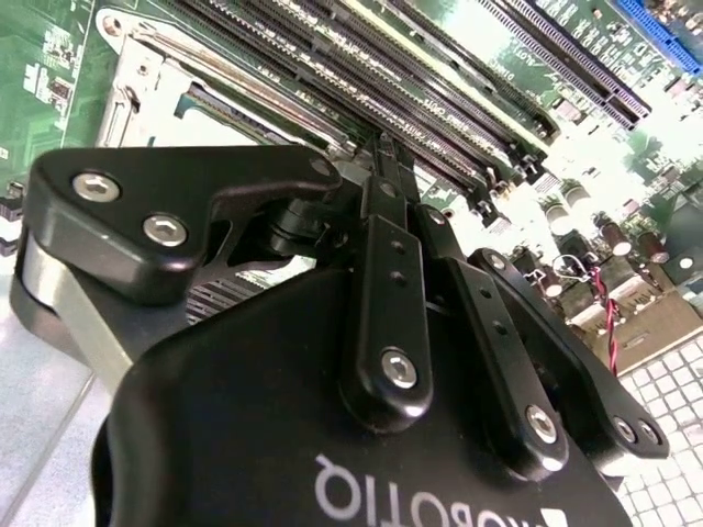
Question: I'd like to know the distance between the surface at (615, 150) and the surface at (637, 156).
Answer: Approx. 0.8 cm.

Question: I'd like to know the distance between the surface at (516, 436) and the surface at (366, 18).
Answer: Approx. 11.3 cm.

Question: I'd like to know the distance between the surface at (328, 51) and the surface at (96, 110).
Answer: Approx. 8.3 cm.

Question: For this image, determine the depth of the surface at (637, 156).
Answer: Approx. 14.8 cm.

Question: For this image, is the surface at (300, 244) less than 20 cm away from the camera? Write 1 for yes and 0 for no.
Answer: 1

